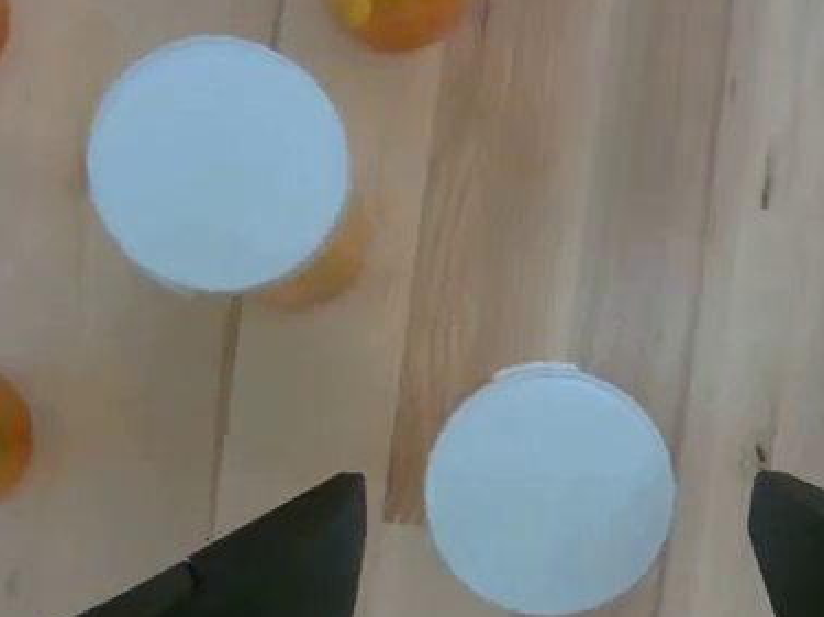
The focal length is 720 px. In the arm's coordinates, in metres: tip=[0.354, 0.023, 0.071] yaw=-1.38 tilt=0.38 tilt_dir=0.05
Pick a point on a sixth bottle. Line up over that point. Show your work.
Sixth bottle: pixel (550, 490)
Spot straight below the gripper: (547, 483)
Gap right in the picture ~ 0.000 m
Gap up in the picture ~ -0.001 m
Picture right, in the arm's axes = (cos(yaw), sin(yaw)) = (cos(-1.38), sin(-1.38)) = (0.190, -0.982)
Picture up, in the arm's axes = (-sin(yaw), cos(yaw)) = (0.982, 0.190)
Move = gap right * picture right + gap up * picture up = 0.000 * (0.190, -0.982) + (-0.001) * (0.982, 0.190) = (-0.001, 0.000) m
Goal = tip + move = (0.354, 0.023) + (-0.001, 0.000) = (0.353, 0.023) m
Length of the move = sqrt((-0.001)**2 + 0.000**2) = 0.001 m
Lined up to begin with (within 0.02 m)? 0.001 < 0.02, so yes
